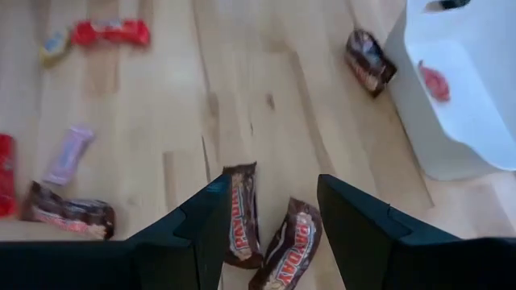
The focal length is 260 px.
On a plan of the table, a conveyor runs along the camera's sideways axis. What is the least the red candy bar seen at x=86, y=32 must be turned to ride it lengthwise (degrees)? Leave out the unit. 5
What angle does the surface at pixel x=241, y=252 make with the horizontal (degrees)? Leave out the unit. 22
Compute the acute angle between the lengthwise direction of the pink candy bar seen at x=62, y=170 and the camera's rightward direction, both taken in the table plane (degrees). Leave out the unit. 74
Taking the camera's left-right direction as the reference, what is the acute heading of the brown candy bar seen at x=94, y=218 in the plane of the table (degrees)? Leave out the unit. 12
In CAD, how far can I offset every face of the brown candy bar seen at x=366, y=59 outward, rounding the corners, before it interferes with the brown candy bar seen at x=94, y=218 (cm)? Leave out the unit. 29.3
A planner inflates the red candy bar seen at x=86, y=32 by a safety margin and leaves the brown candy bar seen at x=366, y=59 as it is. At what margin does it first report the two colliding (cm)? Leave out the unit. 24.0
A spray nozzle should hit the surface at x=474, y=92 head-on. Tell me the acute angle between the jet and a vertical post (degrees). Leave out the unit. 1
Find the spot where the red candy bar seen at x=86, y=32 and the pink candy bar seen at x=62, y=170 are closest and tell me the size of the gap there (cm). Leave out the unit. 10.3
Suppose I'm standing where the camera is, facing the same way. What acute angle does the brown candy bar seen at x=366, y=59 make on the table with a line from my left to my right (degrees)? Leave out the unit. 77
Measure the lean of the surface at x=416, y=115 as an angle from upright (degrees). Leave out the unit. 5
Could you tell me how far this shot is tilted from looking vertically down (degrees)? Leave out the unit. 20
